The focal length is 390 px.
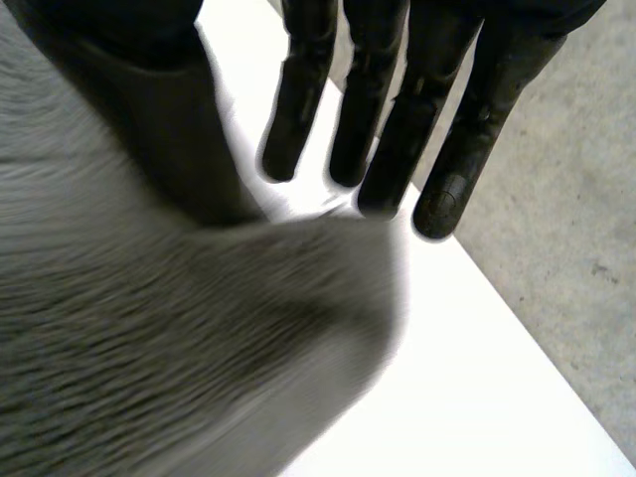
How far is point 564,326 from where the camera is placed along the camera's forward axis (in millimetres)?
458

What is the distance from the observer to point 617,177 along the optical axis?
416 mm

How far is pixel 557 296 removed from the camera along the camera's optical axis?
1.503ft

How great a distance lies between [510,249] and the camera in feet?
1.575

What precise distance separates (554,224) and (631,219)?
0.071m

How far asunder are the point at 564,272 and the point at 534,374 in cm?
12.5

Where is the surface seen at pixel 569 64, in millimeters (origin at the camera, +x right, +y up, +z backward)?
(281, 188, -426)

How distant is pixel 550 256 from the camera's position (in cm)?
45.8

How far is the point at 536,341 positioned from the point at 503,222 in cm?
15.1

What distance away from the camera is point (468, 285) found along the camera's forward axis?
43.9 centimetres

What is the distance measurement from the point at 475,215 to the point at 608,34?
0.230 m

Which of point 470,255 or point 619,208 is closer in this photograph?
point 619,208

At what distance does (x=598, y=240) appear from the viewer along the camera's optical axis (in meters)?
0.431

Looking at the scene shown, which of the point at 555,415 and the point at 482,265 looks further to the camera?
the point at 482,265

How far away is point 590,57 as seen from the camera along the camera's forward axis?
16.37 inches

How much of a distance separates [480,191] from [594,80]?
0.162 m

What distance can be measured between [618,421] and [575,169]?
11.44 inches

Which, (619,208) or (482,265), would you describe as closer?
(619,208)

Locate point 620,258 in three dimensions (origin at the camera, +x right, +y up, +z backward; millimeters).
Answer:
(334, -26, -422)

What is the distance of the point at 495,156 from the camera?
0.477 m

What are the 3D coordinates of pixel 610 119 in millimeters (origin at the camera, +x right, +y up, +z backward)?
(316, 123, -413)
